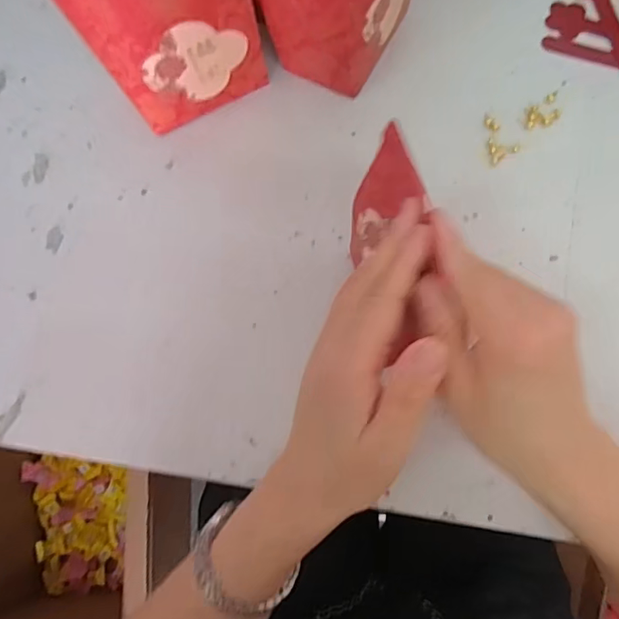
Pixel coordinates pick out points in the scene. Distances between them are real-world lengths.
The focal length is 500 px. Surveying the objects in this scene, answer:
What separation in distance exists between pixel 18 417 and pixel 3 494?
701mm

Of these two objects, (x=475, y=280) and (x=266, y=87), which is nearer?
(x=475, y=280)

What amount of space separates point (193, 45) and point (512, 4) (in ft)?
0.909

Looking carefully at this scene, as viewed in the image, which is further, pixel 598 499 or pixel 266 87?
pixel 266 87

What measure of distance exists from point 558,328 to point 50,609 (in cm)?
112.8

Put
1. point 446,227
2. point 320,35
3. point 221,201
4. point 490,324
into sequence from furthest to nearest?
point 221,201 > point 320,35 > point 446,227 > point 490,324

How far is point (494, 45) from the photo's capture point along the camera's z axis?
1.349 feet

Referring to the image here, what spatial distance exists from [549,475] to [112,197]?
37.1cm

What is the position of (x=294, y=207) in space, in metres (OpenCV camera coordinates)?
(-0.008, -0.081, 0.403)

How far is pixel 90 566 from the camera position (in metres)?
1.037

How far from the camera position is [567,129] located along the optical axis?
378 mm

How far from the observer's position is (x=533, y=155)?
37.7cm

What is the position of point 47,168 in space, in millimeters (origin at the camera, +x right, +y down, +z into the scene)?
(-203, -113, 442)

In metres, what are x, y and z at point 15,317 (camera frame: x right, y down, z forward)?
(-0.212, 0.006, 0.413)

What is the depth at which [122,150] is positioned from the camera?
1.430 feet

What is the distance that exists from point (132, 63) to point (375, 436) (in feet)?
0.986

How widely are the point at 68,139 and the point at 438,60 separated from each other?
31.1 centimetres

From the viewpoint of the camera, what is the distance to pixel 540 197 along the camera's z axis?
0.369 metres

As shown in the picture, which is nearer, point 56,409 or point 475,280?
point 475,280

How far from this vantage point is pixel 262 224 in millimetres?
403

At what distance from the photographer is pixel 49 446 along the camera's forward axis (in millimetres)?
381

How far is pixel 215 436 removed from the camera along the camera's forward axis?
0.367 m

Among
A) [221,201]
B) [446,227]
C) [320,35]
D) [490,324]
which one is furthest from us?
[221,201]
